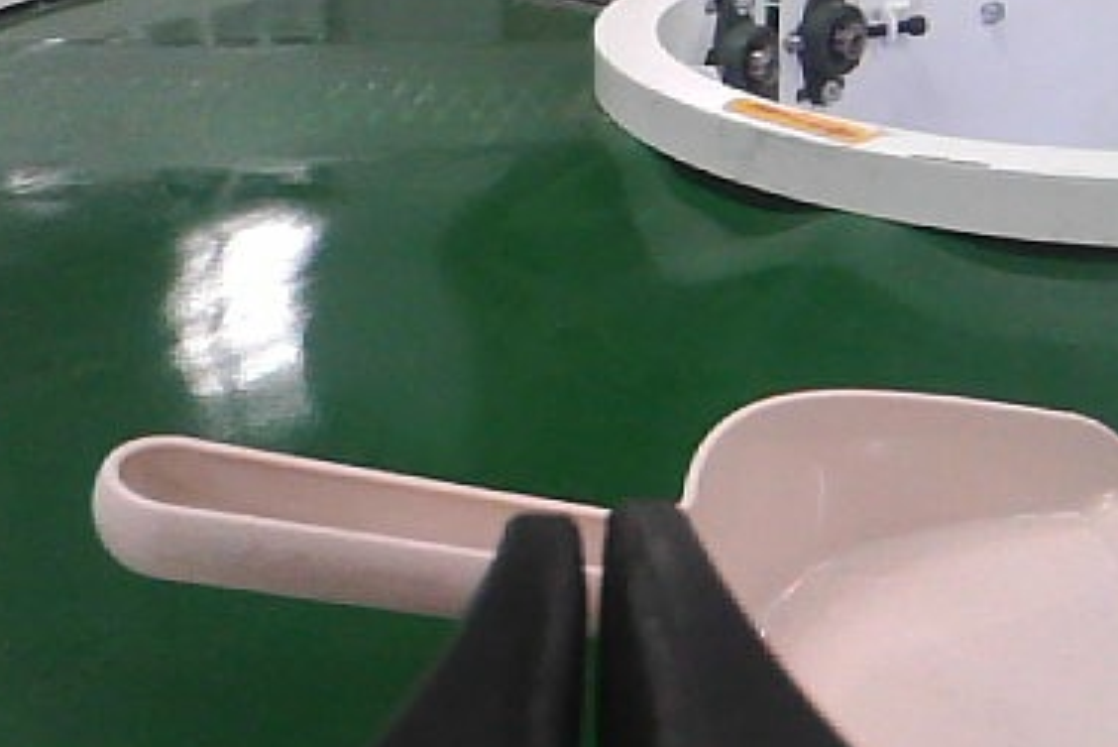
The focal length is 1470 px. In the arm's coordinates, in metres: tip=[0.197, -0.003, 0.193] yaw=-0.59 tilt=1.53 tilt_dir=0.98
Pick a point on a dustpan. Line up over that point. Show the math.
Dustpan: pixel (1015, 605)
Spot straight below the gripper: below the picture
Error right in the picture ≈ 0.117 m
Error up in the picture ≈ 0.228 m
Picture right, in the arm's axes = (cos(yaw), sin(yaw)) = (cos(-0.59), sin(-0.59)) = (0.831, -0.556)
Picture up, in the arm's axes = (-sin(yaw), cos(yaw)) = (0.556, 0.831)
Move = error right × picture right + error up × picture up = 0.117 × (0.831, -0.556) + 0.228 × (0.556, 0.831) = (0.224, 0.124) m
Goal = tip + move = (0.197, -0.003) + (0.224, 0.124) = (0.421, 0.121) m
Distance to move = √(0.224² + 0.124²) = 0.256 m
Lined up before moving (within 0.02 m)? 0.256 ≥ 0.02, so no
